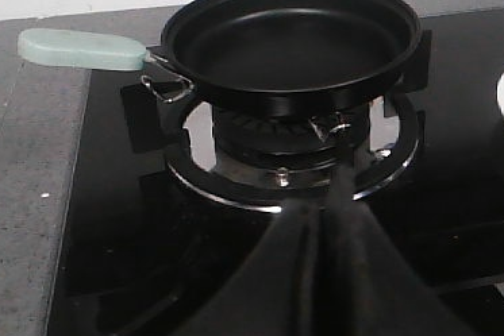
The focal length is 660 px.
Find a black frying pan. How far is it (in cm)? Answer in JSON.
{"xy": [280, 46], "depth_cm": 47.2}
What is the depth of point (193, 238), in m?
0.38
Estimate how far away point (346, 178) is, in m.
0.40
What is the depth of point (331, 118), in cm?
38.6
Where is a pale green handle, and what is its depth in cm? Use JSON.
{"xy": [46, 46], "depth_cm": 34.2}
